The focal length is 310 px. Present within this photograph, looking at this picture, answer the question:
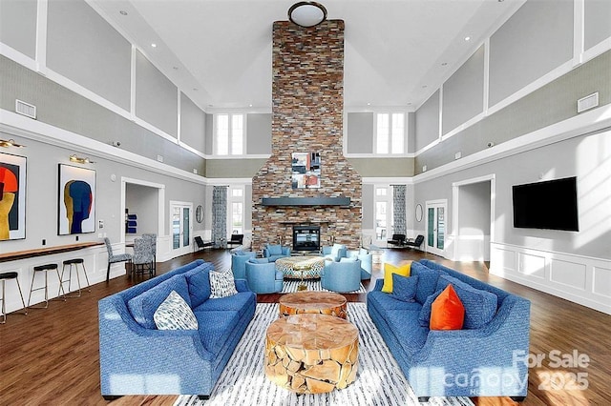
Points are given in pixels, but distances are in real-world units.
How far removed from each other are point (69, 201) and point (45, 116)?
1.55 meters

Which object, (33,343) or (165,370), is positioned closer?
(165,370)

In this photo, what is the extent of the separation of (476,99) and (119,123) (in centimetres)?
896

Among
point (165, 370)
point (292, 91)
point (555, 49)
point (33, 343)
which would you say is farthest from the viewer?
point (292, 91)

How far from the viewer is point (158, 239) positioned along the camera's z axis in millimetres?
9258

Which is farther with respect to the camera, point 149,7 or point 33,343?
point 149,7

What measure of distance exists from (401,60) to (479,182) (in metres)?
4.21

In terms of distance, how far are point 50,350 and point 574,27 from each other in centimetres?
864

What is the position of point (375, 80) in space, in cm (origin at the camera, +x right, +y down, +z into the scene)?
(240, -420, 1048)

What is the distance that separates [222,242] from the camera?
504 inches

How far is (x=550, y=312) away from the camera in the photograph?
4621 millimetres

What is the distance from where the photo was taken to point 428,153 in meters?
11.4

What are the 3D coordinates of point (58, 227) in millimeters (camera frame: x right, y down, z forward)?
(-4433, 437, 5496)

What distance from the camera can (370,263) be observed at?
6.82 metres

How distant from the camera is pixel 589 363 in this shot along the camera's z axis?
10.2ft

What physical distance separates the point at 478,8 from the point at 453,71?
292 cm

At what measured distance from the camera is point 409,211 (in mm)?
12992

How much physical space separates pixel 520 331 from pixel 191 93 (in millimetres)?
11670

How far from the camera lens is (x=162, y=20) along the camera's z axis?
6891mm

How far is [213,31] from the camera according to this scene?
24.8 feet

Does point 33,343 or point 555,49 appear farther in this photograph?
point 555,49

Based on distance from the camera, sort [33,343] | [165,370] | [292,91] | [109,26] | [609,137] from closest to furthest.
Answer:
[165,370] < [33,343] < [609,137] < [109,26] < [292,91]

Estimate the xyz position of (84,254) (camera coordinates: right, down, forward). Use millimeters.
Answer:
(-4452, 1048, 6164)
